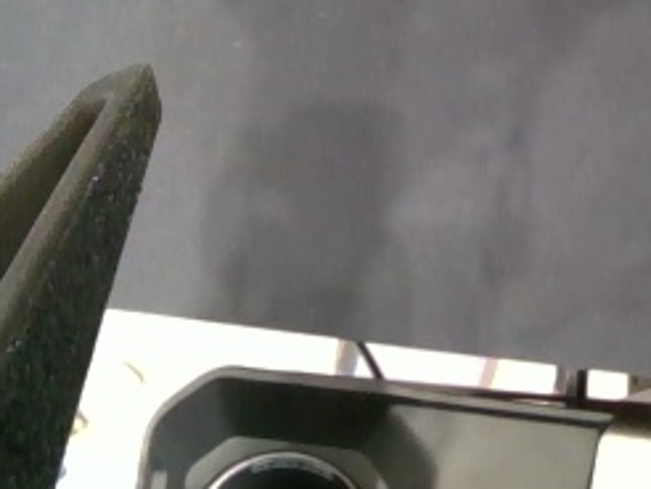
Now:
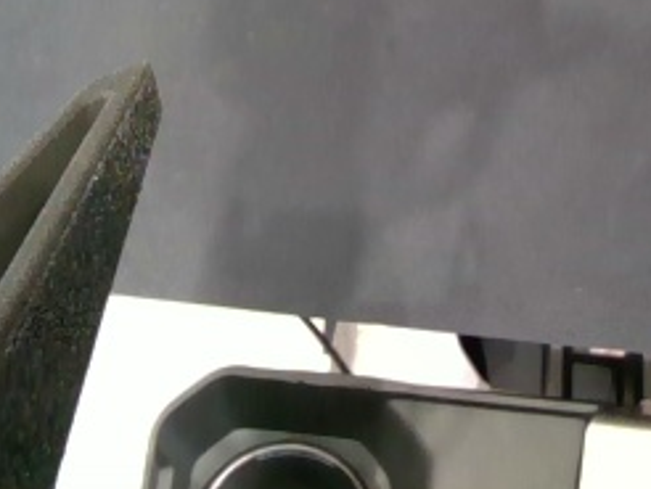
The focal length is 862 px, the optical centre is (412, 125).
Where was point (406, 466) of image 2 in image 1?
[408, 474]
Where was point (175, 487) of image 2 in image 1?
out of view
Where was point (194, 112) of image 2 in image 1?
[178, 125]
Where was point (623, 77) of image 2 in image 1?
out of view
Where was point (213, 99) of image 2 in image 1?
[198, 111]
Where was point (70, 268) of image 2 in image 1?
on the gripper
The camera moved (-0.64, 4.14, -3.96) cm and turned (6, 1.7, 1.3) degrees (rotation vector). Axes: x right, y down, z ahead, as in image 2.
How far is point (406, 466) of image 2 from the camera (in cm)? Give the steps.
Match in image 1: (408, 474)
Lens distortion: small
Corrected for the turn = (408, 474) rotated by (-6, -1.7, -1.3) degrees = (391, 585)
Shift in y = 585 - 466 = 119 px
Pixels from centre = 585 - 125 = 460 px
Depth = (focal length * move down - pixels from centre * move ahead) / shift = (862 * 4.14 - 460 * (-3.96)) / 119 = (3568.68 - (-1821.6)) / 119 = 5390.28 / 119 = 45.3 cm
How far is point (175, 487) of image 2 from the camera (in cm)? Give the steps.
Match in image 1: out of view, so can't triangulate
Estimated depth: about 43.8 cm
